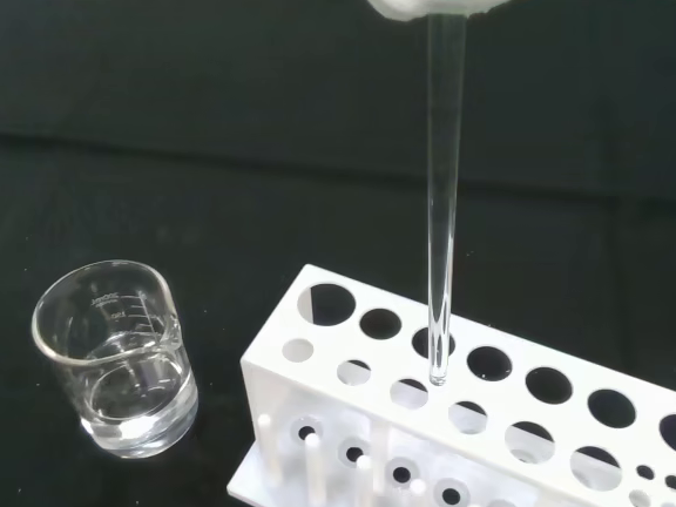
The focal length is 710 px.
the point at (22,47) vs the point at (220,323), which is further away It would be the point at (22,47).
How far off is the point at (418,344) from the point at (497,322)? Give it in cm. Just about 12.1 cm.
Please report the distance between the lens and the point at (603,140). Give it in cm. I'd say 60.7 cm.
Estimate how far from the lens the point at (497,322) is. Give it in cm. Estimated at 47.8 cm.
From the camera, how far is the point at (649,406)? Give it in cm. Close to 33.0 cm.
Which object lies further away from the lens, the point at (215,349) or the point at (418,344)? the point at (215,349)
